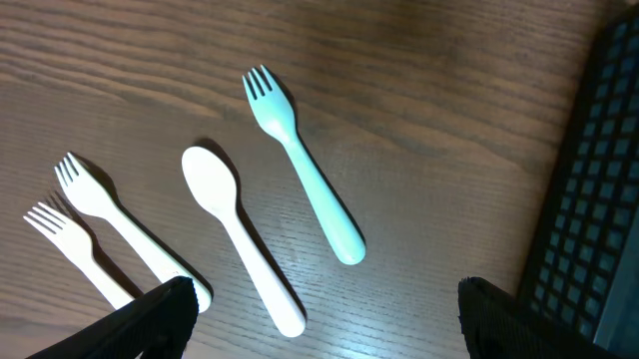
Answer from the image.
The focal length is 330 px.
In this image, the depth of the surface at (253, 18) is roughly 0.233 m.
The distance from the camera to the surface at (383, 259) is 0.243 m.
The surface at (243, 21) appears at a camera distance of 0.233 m.
